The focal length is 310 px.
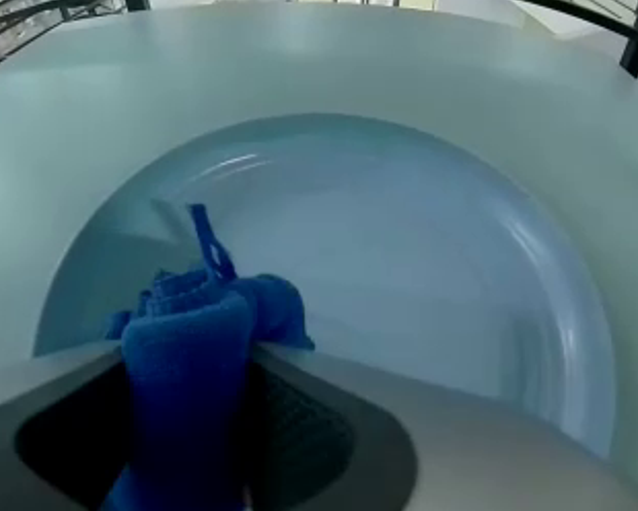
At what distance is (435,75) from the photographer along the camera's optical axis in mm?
320

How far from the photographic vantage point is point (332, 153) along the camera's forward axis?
199mm

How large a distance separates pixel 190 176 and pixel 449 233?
0.508ft

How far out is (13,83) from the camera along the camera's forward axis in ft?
0.820

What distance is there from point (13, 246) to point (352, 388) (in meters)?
0.213

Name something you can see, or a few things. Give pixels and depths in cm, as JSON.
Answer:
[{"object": "blue cloth", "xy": [198, 310], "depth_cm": 9.0}, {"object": "pale plate", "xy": [457, 225], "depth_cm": 19.1}]

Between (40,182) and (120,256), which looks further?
(40,182)

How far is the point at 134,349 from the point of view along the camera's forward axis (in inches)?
3.05

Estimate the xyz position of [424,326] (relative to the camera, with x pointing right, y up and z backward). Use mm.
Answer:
(52, -35, -163)

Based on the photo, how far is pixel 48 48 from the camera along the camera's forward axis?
32.4 centimetres

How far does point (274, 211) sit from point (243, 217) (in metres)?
0.019

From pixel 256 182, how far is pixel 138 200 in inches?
2.83

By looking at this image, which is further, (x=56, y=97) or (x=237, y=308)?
(x=56, y=97)

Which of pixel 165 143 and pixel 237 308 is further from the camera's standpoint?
pixel 165 143

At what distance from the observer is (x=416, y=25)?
1.373 ft

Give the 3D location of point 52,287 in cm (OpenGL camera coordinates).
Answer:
(-11.3, -2.0, -10.4)

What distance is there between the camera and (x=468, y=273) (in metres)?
0.180

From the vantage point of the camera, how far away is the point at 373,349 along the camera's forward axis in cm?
15.4
